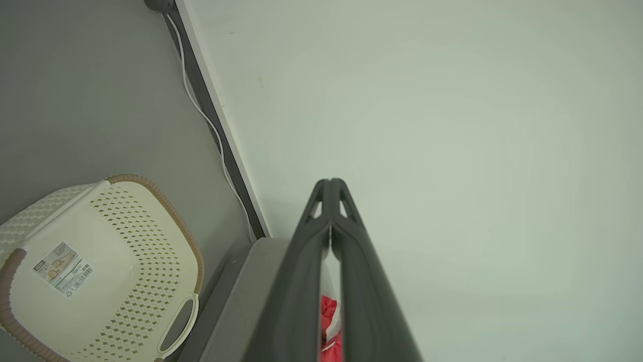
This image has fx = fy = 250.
What depth would a depth sensor at the camera report for pixel (x=354, y=162)?
a) 459 millimeters b) 1751 millimeters c) 717 millimeters d) 1120 millimeters
a
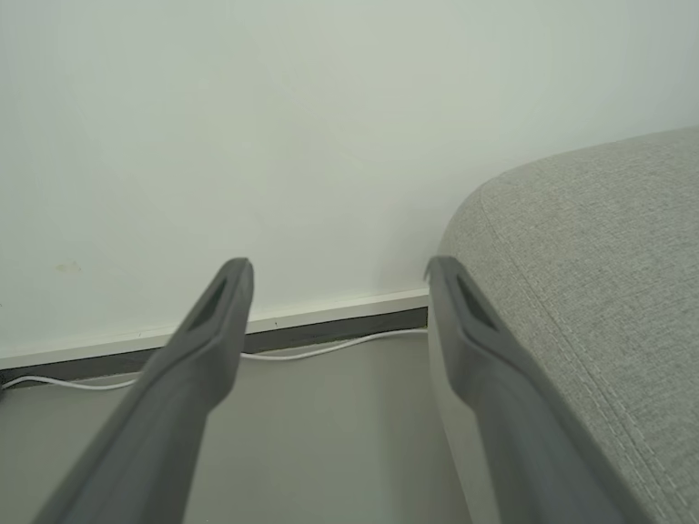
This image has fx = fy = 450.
What depth would a depth sensor at the camera report for the white wall at (x=288, y=92)?
a) 429 millimeters b) 205 millimeters
a
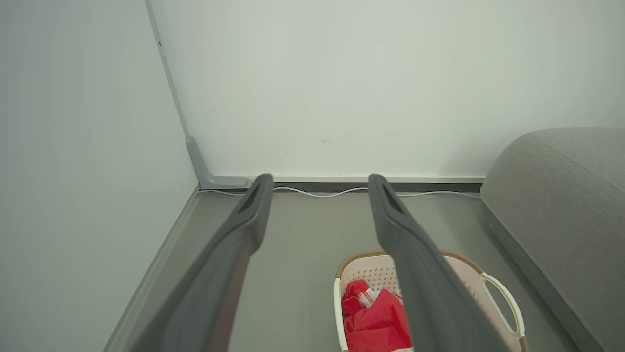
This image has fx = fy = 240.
What depth would a depth sensor at the camera report for the seat at (x=562, y=180)?
a) 657 millimeters b) 416 millimeters
b
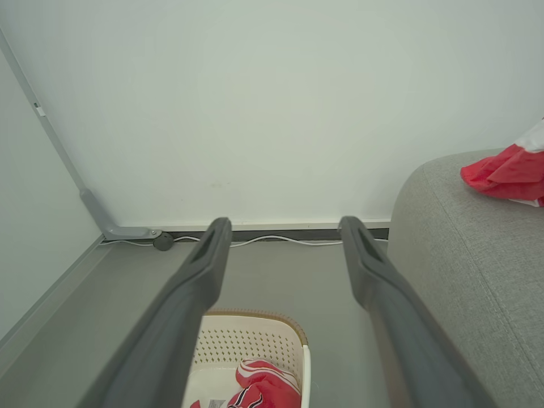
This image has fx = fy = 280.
What depth would a depth sensor at the camera report for pixel (x=273, y=267)?
a) 1018 millimeters b) 701 millimeters
b
